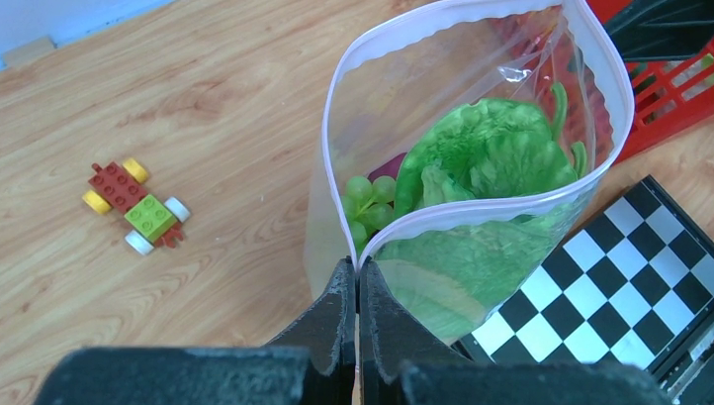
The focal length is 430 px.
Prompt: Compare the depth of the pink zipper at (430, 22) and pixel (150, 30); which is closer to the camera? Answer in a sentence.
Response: The nearer to the camera, of the pink zipper at (430, 22) and pixel (150, 30), is the pink zipper at (430, 22).

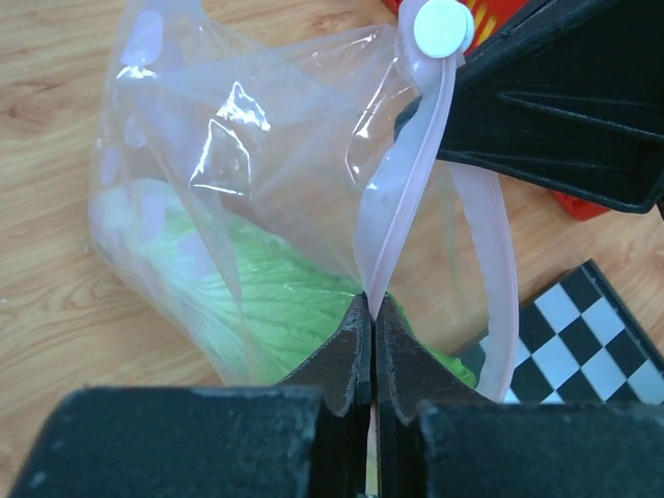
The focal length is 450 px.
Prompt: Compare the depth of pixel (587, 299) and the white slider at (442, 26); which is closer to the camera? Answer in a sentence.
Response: The nearer to the camera, of pixel (587, 299) and the white slider at (442, 26), is the white slider at (442, 26).

